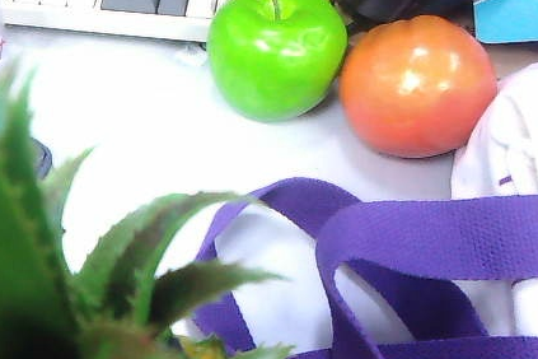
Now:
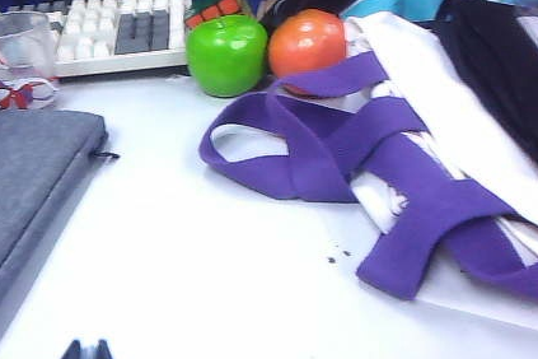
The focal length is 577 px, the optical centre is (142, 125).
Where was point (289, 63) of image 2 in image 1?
[373, 112]
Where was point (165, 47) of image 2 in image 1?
[181, 13]
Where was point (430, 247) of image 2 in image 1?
out of view
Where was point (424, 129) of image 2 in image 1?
out of view
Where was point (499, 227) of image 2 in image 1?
out of view
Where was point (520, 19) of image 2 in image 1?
out of view
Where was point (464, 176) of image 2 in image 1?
out of view
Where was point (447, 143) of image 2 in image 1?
out of view
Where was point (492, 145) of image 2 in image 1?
out of view
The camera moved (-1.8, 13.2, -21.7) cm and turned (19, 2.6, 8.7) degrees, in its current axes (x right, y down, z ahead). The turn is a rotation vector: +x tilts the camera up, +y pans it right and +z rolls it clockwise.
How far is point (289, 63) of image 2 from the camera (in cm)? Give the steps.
Same point in image 1: (373, 112)
Lens distortion: small
With the camera's turn undone = (373, 112) rotated by (-19, -2.6, -8.7) degrees = (361, 272)
Shift in y = 272 - 63 = 209 px
Pixels from centre = 272 - 125 = 147 px
Depth = (focal length × move down - pixels from centre × move ahead) / shift = (577 × 13.2 - 147 × (-21.7)) / 209 = (7616.4 - (-3189.9)) / 209 = 10806.3 / 209 = 51.7 cm
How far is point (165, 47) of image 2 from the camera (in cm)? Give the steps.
Same point in image 1: (181, 13)
Lens distortion: small
With the camera's turn undone = (181, 13) rotated by (-19, -2.6, -8.7) degrees = (152, 203)
Shift in y = 203 - 47 = 156 px
Pixels from centre = 203 - 125 = 78 px
Depth = (focal length × move down - pixels from centre × move ahead) / shift = (577 × 13.2 - 78 × (-21.7)) / 156 = (7616.4 - (-1692.6)) / 156 = 9309 / 156 = 59.7 cm
